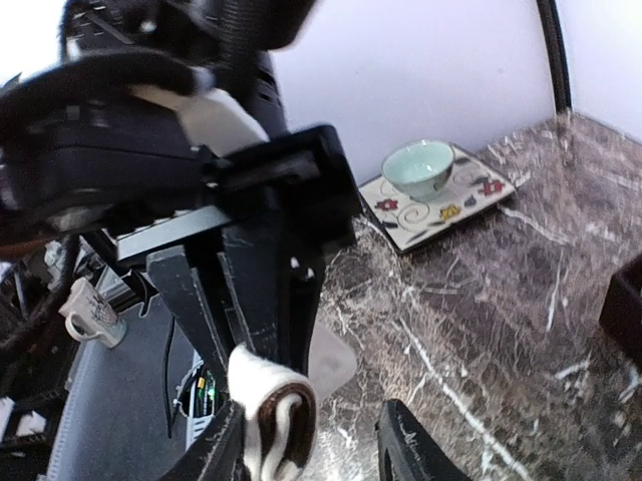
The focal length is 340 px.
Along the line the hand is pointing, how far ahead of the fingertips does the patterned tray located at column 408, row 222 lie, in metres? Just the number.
0.41
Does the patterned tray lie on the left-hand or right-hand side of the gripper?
right
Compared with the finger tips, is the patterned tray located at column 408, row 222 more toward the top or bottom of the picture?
top
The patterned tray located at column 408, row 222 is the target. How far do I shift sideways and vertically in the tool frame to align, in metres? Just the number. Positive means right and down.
(0.14, 0.11)
